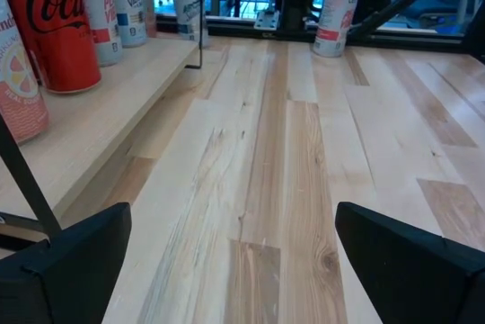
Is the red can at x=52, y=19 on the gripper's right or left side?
Left
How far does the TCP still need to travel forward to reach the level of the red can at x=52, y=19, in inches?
8.5 inches
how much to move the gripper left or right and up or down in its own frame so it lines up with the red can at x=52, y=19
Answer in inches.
6.4 inches left, then 3.7 inches up
